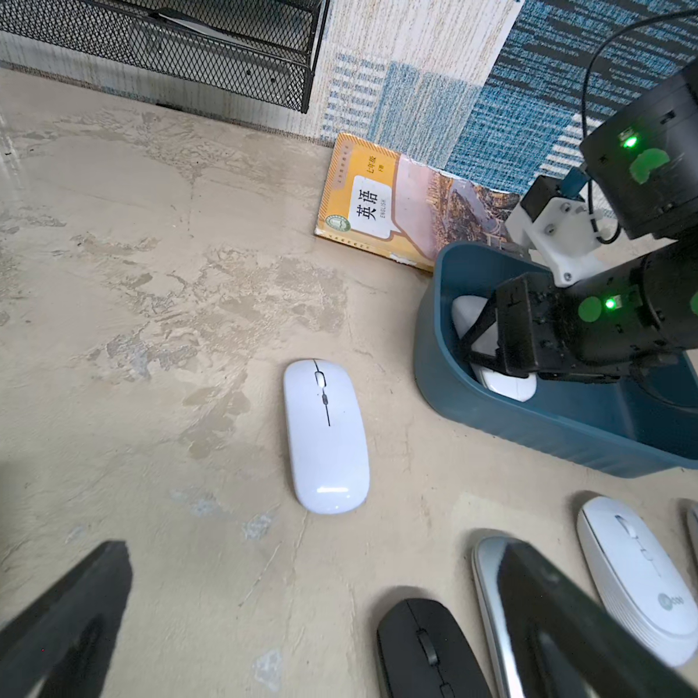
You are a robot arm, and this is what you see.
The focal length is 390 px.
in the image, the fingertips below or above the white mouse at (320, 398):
below
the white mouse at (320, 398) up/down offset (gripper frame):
down by 0.08 m
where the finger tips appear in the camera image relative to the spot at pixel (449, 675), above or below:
above
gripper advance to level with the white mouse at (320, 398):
0.17 m
